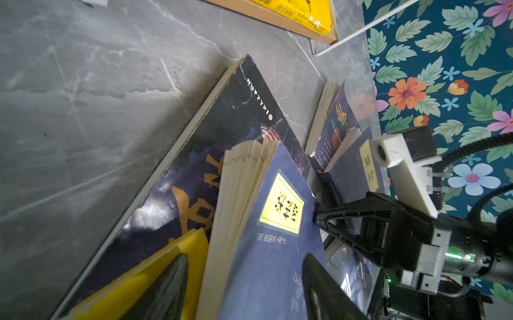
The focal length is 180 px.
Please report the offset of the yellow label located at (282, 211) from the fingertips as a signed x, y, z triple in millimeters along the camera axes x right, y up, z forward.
(29, 14, 48)
